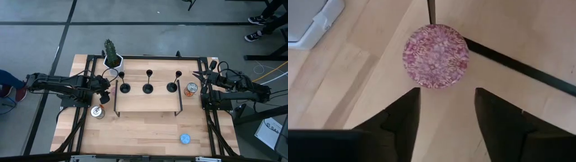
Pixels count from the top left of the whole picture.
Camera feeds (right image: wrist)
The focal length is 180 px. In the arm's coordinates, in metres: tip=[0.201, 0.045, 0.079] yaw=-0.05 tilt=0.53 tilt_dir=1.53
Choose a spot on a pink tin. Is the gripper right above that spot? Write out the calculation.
Pink tin: at (435, 55)
Going straight down, the gripper lands at: (440, 96)
Gap right in the image ≈ -0.006 m
Gap up in the image ≈ 0.038 m
Image right, in the arm's axes = (cos(yaw), sin(yaw)) = (cos(-0.05), sin(-0.05)) = (0.999, -0.050)
Image up, in the arm's axes = (-sin(yaw), cos(yaw)) = (0.050, 0.999)
Move = gap right × image right + gap up × image up = -0.006 × (0.999, -0.050) + 0.038 × (0.050, 0.999) = (-0.004, 0.038) m
Goal = tip + move = (0.201, 0.045) + (-0.004, 0.038) = (0.197, 0.083) m
Distance to move = √((-0.004)² + 0.038²) = 0.038 m
Lined up (within 0.02 m)? 0.038 ≥ 0.02, so no
